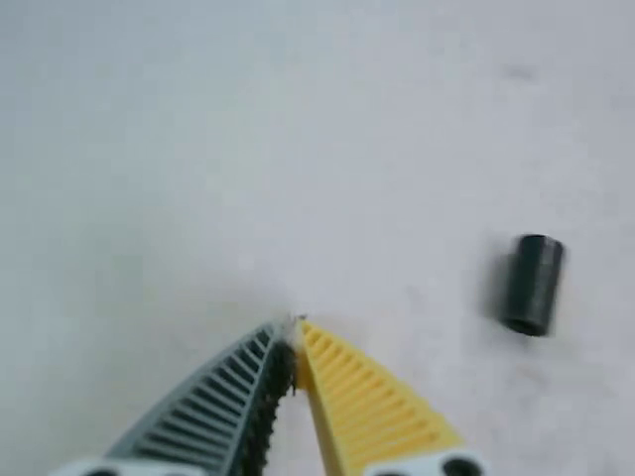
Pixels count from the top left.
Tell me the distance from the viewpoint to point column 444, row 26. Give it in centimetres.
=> 24.6
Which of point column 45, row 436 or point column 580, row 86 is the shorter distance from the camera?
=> point column 45, row 436
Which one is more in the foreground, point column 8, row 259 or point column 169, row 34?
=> point column 8, row 259
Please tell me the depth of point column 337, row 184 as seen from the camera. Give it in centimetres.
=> 20.4
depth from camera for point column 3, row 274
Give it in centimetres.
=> 20.5
